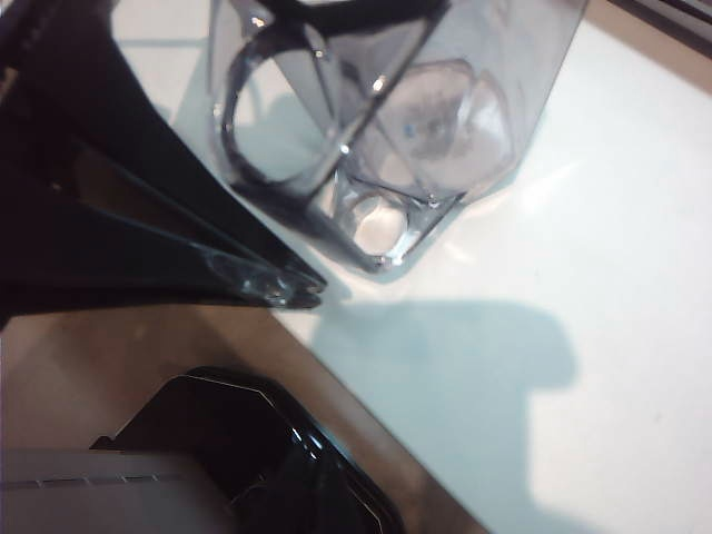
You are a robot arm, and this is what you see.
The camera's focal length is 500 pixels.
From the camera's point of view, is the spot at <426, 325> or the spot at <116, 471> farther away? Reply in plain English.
That would be the spot at <116, 471>.
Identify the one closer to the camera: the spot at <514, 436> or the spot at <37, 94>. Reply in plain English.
That would be the spot at <37, 94>.
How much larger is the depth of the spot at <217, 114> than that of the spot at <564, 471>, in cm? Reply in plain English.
I'd say 5.8 cm.
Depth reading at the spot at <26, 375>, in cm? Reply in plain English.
The depth is 94.9 cm.
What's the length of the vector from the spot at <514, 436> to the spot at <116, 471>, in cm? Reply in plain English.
Around 53.3 cm, point to point.
